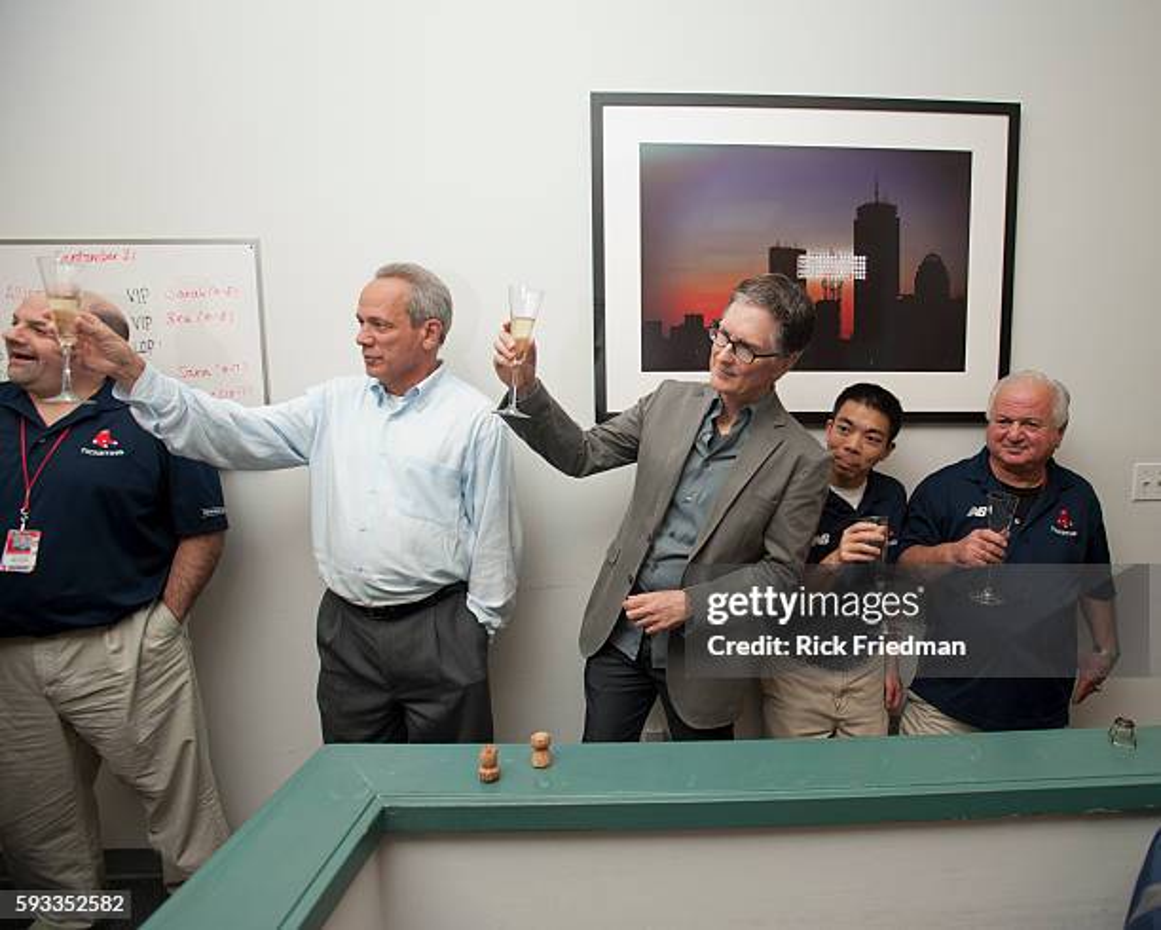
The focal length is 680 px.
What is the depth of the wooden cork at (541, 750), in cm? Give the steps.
Edges: (540, 731), (541, 769)
Physical size ≈ 5.4 cm
Size in pixels = √((541 − 540)² + (769 − 731)²) = 38 px
Depth = focal length × physical size / size in pixels = 680 × 5.4 / 38 = 96.6 cm
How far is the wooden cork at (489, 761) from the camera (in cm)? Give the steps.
Edges: (489, 744), (489, 783)
Physical size ≈ 5.4 cm
Size in pixels = 783 − 744 = 39 px
Depth = focal length × physical size / size in pixels = 680 × 5.4 / 39 = 94.2 cm
